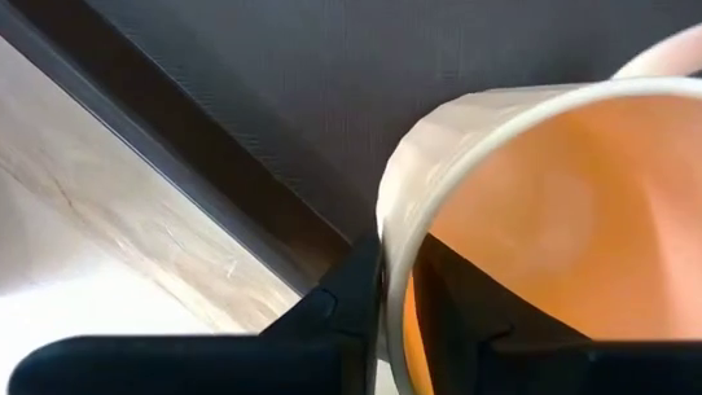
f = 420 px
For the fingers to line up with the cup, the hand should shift 6.8 cm right.
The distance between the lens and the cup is 14.3 cm.
